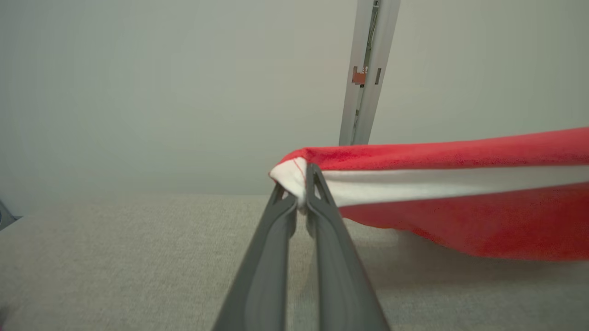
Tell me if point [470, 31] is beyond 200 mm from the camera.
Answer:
yes
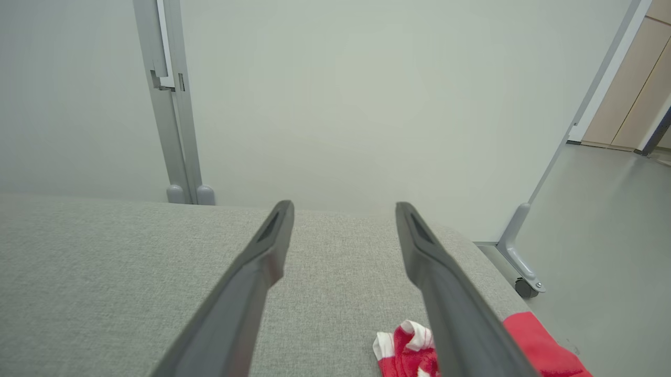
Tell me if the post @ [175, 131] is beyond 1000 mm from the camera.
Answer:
no
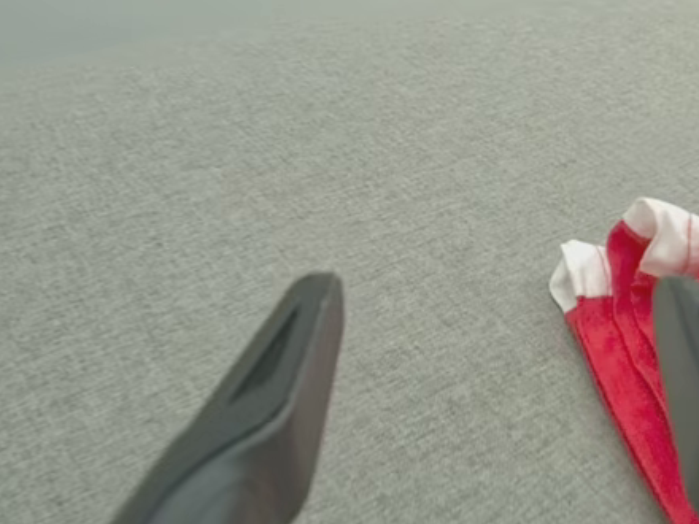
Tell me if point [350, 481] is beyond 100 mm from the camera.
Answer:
yes
